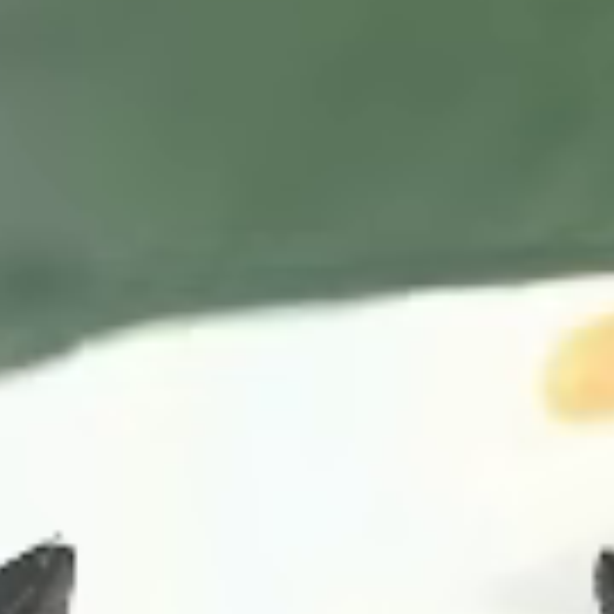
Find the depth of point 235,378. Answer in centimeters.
Its depth is about 29.4cm.
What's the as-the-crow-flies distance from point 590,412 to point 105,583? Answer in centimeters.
Best guess: 10.5cm.
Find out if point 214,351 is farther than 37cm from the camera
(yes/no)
no
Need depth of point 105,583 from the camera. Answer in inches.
The camera is 12.8in from point 105,583.
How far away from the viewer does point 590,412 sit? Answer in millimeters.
338mm from the camera.
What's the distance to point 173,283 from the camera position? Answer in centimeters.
The depth is 27.1cm.
